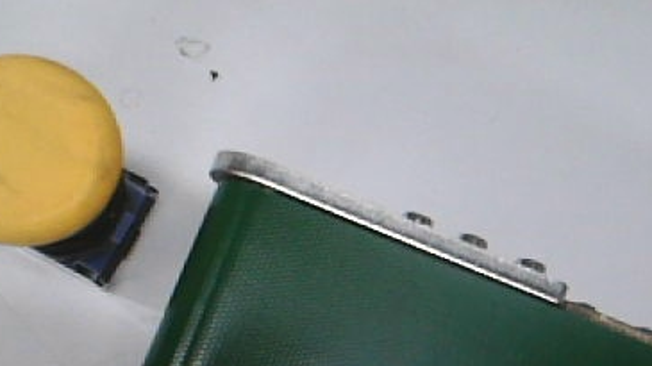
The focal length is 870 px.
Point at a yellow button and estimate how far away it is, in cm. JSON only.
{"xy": [18, 138], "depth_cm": 17.1}
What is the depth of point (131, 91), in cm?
25.2
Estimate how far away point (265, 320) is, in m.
0.184
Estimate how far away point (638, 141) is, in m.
0.278
